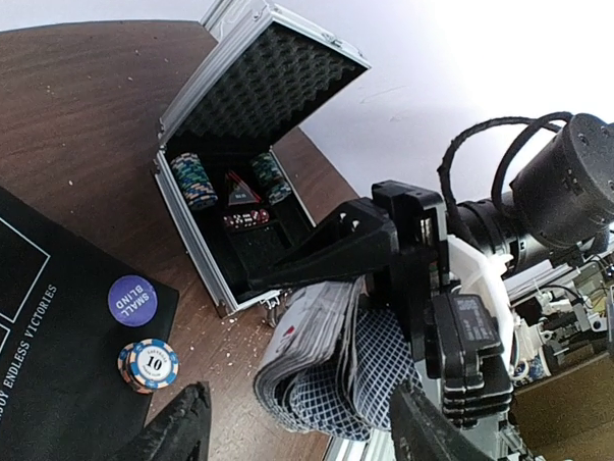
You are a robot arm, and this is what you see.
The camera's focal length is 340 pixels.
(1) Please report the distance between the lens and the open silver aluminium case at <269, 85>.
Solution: Roughly 38.5 centimeters
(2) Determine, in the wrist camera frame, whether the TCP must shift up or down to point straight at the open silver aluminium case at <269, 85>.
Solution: Up
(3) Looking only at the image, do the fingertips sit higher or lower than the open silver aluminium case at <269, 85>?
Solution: Lower
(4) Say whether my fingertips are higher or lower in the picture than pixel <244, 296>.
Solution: Lower
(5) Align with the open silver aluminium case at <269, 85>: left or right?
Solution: Left
